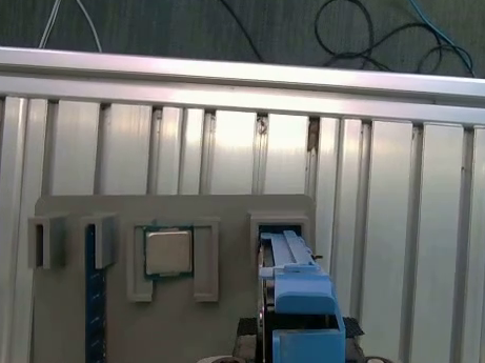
What does the seated processor chip at [169, 251] measure across (mm)? Use a full sentence. A grasp on the seated processor chip at [169, 251] requires a jaw opening of about 32 millimeters.
